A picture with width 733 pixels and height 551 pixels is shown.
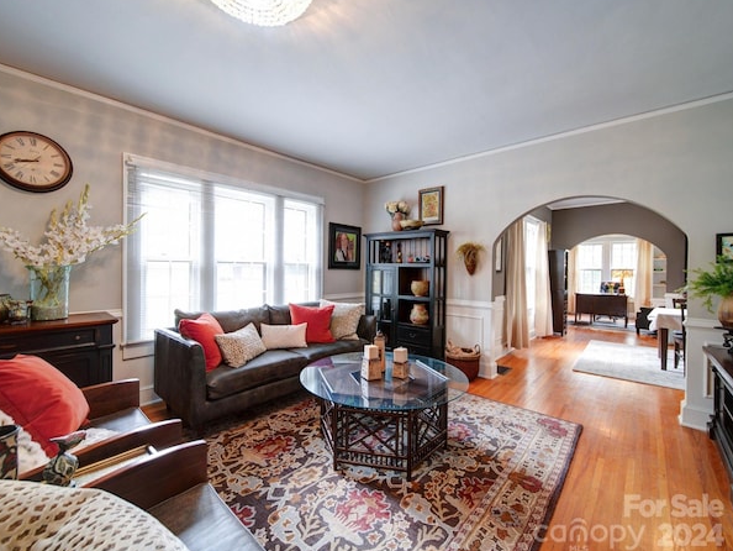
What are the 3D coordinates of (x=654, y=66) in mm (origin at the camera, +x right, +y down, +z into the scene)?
(2010, -1466, 2275)

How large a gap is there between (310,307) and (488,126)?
2.78 m

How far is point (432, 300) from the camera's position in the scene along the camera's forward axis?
403 cm

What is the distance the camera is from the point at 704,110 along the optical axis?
2.74 m

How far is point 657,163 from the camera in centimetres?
295

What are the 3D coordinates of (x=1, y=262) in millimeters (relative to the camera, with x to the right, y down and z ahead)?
(-2733, -98, 2294)

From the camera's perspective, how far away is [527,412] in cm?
300

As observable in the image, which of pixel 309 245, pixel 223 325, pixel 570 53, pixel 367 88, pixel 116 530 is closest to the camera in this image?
pixel 116 530

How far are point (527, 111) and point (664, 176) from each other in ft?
4.36

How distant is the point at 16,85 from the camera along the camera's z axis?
2289 mm

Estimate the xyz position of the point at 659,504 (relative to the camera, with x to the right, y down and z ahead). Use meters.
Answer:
(1.65, 1.29, 1.88)

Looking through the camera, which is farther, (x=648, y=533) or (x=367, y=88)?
(x=367, y=88)

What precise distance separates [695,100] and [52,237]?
17.3 feet

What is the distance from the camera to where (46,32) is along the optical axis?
1899 mm

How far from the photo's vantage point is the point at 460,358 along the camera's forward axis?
3.82 m

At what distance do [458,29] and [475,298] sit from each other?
9.56ft

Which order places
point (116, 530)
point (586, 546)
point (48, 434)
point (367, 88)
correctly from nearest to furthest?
point (116, 530), point (48, 434), point (586, 546), point (367, 88)

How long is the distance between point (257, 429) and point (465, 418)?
1771mm

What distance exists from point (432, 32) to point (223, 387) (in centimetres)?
284

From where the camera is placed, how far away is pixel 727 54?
217 centimetres

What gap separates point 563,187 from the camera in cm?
342

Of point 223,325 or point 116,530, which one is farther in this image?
point 223,325

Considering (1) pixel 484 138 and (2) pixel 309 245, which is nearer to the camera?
(1) pixel 484 138
